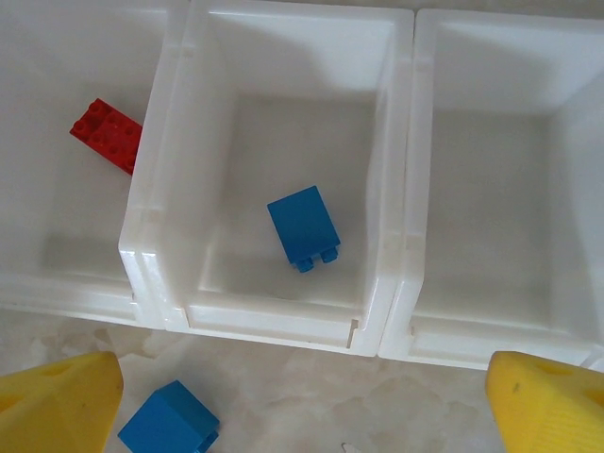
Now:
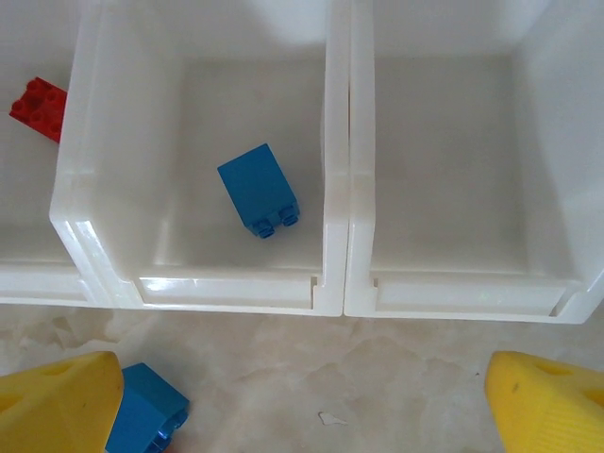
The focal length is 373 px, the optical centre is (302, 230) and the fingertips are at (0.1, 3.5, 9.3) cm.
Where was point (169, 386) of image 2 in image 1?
[202, 406]
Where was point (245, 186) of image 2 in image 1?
[293, 225]
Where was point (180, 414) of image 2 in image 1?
[212, 435]
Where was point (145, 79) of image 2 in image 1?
[207, 115]
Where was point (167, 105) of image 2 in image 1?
[221, 137]
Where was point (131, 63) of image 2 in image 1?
[199, 102]
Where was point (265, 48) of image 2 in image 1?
[317, 89]
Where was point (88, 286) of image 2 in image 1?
[140, 308]
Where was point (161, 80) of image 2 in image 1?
[218, 114]
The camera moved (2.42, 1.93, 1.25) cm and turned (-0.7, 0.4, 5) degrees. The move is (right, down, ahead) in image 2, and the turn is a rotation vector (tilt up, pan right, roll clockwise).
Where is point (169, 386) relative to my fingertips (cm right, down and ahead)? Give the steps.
In image 1: (202, 406)
Lens distortion: small
Corrected for the turn = (202, 406) rotated by (0.7, -0.4, -5) degrees = (215, 409)
Disparity in x = 215 - 169 = 46 px
Pixels from centre = 215 - 302 = -87 px
Depth = (focal length * move right - pixels from centre * move ahead) / disparity = (373 * 2.42 - (-87) * 1.25) / 46 = (902.66 - (-108.75)) / 46 = 1011.41 / 46 = 22.0 cm
Right of the camera = (x - centre x) * depth / focal length = (169 - 302) * 22.0 / 373 = -7.8 cm
Down from the camera = (y - centre y) * depth / focal length = (386 - 230) * 22.0 / 373 = 9.2 cm
From the fingertips = (right, down, depth) - fingertips = (-7.8, 9.2, 22.0) - (0.1, 3.5, 9.3) = (-7.9, 5.7, 12.7) cm
If I closed now, would that point be between the fingertips? no
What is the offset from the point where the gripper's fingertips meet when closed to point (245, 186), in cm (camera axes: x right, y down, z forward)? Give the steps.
In image 1: (293, 225)
Lens distortion: small
Corrected for the turn = (293, 225) rotated by (0.7, -0.4, -5) degrees = (290, 221)
Disparity in x = 290 - 245 = 45 px
Pixels from centre = 290 - 302 = -12 px
Depth = (focal length * move right - pixels from centre * move ahead) / disparity = (373 * 2.42 - (-12) * 1.25) / 45 = (902.66 - (-15)) / 45 = 917.66 / 45 = 20.4 cm
Right of the camera = (x - centre x) * depth / focal length = (245 - 302) * 20.4 / 373 = -3.1 cm
Down from the camera = (y - centre y) * depth / focal length = (186 - 230) * 20.4 / 373 = -2.4 cm
From the fingertips = (right, down, depth) - fingertips = (-3.1, -2.4, 20.4) - (0.1, 3.5, 9.3) = (-3.2, -5.9, 11.1) cm
If I closed now, would that point be between the fingertips? no
